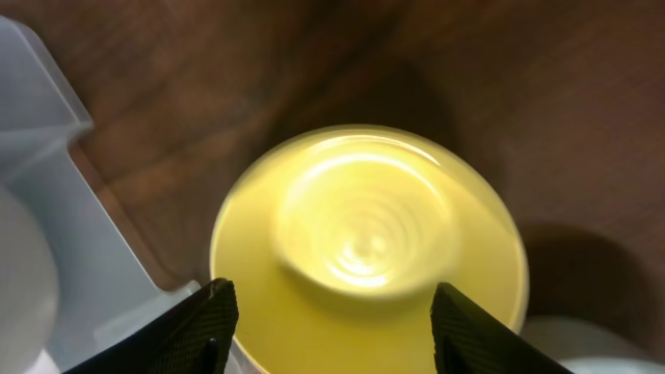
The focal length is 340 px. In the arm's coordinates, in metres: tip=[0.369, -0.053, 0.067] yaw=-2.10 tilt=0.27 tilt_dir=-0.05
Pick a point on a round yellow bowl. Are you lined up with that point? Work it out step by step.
Round yellow bowl: pixel (361, 218)
Going straight down, the gripper lands at: (349, 225)
Gap right in the picture ≈ 0.006 m
Gap up in the picture ≈ 0.004 m
Picture right, in the arm's axes = (cos(yaw), sin(yaw)) = (cos(-2.10), sin(-2.10)) = (-0.505, -0.863)
Picture up, in the arm's axes = (-sin(yaw), cos(yaw)) = (0.863, -0.505)
Move = gap right × picture right + gap up × picture up = 0.006 × (-0.505, -0.863) + 0.004 × (0.863, -0.505) = (0.000, -0.007) m
Target = tip + move = (0.369, -0.053) + (0.000, -0.007) = (0.369, -0.060) m
Distance to move = √(0.000² + (-0.007)²) = 0.007 m
Lined up (within 0.02 m)? 0.007 < 0.02, so yes
